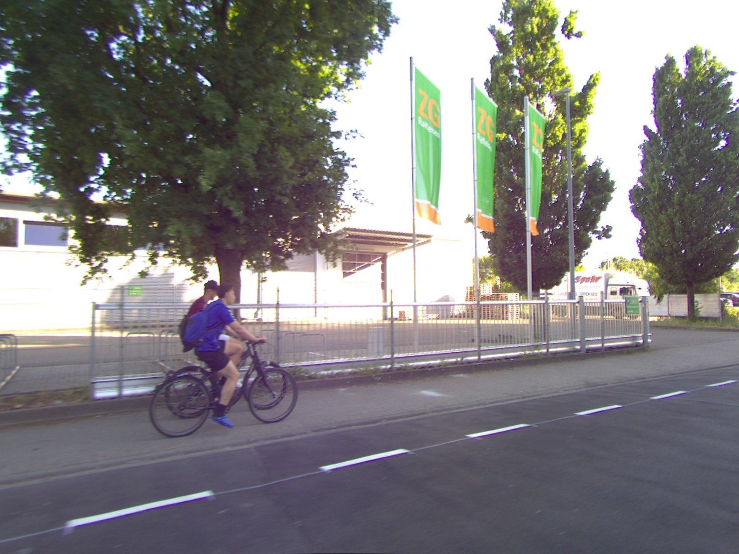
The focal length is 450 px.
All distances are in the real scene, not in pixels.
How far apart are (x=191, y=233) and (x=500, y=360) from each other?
24.6 feet

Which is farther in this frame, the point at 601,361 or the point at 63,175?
the point at 601,361

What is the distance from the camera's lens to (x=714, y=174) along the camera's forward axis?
23528mm

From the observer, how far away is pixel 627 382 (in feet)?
28.7

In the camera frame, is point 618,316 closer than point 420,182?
No

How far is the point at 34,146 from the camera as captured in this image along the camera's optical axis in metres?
7.78

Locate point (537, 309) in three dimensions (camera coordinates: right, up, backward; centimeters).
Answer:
(443, -83, -1227)

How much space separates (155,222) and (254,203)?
63.7 inches

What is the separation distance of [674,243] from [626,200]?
394 cm

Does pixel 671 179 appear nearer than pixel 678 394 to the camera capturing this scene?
No

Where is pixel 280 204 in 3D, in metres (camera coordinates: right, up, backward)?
(-1.61, 1.26, -8.09)

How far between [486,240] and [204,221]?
44.8 feet

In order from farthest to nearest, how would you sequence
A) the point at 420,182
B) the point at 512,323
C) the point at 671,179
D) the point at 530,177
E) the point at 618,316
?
the point at 671,179 → the point at 618,316 → the point at 530,177 → the point at 512,323 → the point at 420,182

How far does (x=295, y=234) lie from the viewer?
8426 mm

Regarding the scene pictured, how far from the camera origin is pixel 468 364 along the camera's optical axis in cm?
1017

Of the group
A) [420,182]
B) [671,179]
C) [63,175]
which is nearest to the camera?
[63,175]

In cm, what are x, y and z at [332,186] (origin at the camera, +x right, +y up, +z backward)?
(-67, 156, -820)

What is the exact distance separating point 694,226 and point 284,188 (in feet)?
79.3

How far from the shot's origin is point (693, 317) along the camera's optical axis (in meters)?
24.9

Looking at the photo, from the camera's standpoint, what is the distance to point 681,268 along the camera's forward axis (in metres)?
24.7

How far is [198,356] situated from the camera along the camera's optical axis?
564cm

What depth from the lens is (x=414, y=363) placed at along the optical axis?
32.3 feet

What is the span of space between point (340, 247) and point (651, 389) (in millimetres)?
6299
